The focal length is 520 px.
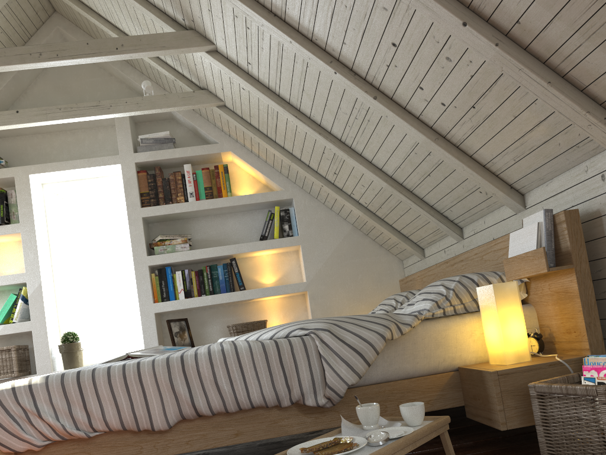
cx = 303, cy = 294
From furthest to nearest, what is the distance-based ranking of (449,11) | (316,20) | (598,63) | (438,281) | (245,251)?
(245,251), (438,281), (316,20), (449,11), (598,63)

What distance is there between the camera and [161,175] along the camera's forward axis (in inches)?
141

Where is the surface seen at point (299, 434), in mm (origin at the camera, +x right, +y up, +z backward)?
(-15, -643, -2405)

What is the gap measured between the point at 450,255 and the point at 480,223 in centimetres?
42

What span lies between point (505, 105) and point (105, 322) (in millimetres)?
3115

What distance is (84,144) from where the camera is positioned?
147 inches

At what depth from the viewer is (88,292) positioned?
12.5ft

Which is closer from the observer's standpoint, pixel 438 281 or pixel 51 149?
pixel 438 281

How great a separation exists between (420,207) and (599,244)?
106 cm

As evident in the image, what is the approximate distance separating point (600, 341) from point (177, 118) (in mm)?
3140

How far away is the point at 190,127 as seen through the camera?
370 centimetres

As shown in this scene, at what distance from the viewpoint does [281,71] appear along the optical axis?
2303 millimetres

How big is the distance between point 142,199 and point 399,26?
242 centimetres

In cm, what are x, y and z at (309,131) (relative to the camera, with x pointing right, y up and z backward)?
(3, 81, -258)

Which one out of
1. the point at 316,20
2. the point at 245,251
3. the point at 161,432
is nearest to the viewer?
the point at 161,432

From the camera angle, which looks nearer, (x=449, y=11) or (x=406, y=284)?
(x=449, y=11)

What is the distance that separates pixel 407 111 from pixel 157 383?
132 cm

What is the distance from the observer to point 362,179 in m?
2.80

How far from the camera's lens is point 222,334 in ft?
12.1

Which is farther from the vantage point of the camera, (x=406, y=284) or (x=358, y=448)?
(x=406, y=284)

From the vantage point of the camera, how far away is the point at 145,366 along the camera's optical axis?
1.63 meters

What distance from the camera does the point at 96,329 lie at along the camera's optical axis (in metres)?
3.78

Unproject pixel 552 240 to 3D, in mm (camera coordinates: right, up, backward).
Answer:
(769, 168, -1605)
